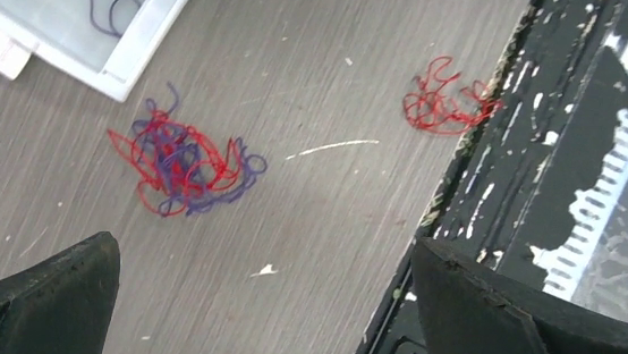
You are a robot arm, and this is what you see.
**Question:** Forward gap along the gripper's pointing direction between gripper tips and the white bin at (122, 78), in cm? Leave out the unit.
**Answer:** 22.8

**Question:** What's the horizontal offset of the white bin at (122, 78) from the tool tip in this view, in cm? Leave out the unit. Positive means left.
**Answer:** 11.5

